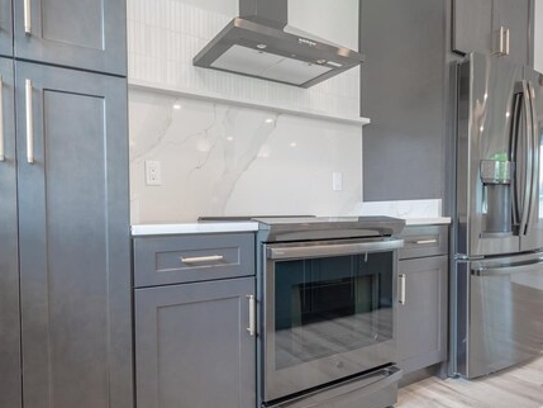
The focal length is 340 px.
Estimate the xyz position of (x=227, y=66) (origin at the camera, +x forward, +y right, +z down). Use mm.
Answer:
(1986, -270, -792)

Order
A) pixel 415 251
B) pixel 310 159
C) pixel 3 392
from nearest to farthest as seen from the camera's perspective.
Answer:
pixel 3 392 → pixel 415 251 → pixel 310 159

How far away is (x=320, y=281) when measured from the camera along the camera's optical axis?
5.14 feet

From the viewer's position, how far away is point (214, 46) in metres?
1.70

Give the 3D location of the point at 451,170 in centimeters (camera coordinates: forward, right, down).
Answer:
(222, 105, -19)

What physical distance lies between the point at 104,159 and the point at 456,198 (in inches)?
78.4

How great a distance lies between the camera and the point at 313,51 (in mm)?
1780

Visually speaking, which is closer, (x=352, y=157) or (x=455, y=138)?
(x=455, y=138)

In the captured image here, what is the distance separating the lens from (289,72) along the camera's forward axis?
210cm

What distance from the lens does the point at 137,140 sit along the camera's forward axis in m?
1.74

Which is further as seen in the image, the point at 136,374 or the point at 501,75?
the point at 501,75

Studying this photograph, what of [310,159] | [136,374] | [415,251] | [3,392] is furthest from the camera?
[310,159]

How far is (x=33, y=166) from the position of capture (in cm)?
98

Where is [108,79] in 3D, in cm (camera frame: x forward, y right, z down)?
(112, -57, -43)

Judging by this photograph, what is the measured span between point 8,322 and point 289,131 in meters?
1.85

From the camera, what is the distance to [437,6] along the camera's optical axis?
224cm

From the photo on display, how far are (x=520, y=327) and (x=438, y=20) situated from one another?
1973 millimetres

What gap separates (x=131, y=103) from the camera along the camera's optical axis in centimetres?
173

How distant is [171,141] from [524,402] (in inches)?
92.9

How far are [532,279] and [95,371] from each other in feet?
8.65

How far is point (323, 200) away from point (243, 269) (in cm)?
126

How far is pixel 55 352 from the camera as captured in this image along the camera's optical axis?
3.22 feet
